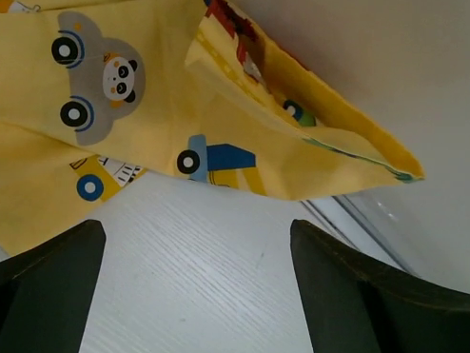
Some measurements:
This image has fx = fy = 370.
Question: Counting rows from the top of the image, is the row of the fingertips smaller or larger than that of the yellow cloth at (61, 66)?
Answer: The row number is larger for the fingertips.

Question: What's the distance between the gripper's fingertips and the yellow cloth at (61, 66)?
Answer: About 16.3 centimetres from the yellow cloth at (61, 66).

